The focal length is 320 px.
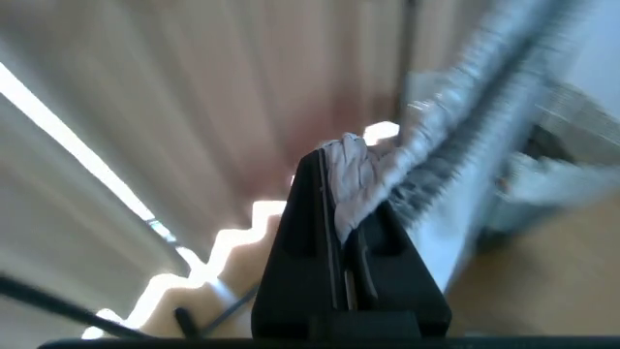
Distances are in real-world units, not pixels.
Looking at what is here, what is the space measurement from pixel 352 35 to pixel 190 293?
38.16 inches

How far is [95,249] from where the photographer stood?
826mm

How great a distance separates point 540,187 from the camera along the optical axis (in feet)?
2.316

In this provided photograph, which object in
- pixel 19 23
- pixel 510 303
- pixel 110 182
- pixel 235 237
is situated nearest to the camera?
pixel 19 23

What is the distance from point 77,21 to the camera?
523 mm

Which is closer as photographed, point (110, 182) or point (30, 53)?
point (30, 53)

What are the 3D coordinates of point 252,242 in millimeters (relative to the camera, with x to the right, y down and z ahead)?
(-200, 250, 1132)

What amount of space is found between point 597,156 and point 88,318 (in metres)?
1.123

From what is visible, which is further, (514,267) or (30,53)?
(514,267)

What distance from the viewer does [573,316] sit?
2.810 feet

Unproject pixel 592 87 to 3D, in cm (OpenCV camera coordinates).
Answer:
(97.3, -29.2, 107.4)

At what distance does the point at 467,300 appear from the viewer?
91.0 centimetres

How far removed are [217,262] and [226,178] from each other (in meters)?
0.342

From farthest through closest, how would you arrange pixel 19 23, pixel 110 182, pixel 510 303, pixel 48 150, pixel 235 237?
pixel 235 237 → pixel 510 303 → pixel 110 182 → pixel 48 150 → pixel 19 23

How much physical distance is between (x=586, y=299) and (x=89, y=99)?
52.30 inches

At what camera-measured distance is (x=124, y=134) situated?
2.247ft

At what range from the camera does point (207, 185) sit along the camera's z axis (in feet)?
3.023

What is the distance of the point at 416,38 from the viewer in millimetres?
1105

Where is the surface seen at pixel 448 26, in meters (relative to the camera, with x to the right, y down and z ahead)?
(0.528, -0.554, 1.186)

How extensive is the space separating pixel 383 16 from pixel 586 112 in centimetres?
59.5

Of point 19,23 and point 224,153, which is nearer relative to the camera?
point 19,23

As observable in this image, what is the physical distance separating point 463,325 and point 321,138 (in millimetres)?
712

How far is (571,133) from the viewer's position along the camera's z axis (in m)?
0.824
